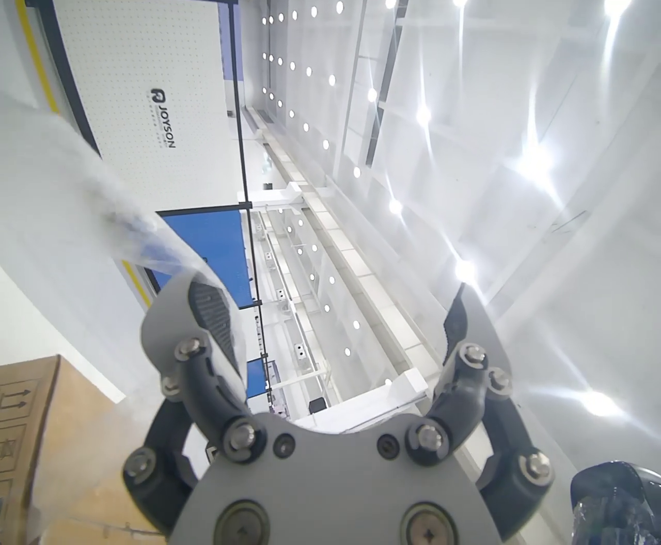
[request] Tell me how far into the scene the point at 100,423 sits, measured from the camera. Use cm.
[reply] 23.1
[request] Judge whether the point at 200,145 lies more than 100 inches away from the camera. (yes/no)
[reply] no
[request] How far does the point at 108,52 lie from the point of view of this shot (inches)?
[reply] 53.6
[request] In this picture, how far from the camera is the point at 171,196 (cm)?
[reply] 207.6
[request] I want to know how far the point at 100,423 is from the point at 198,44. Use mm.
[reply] 2217
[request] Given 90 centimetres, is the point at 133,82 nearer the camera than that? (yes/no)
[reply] no
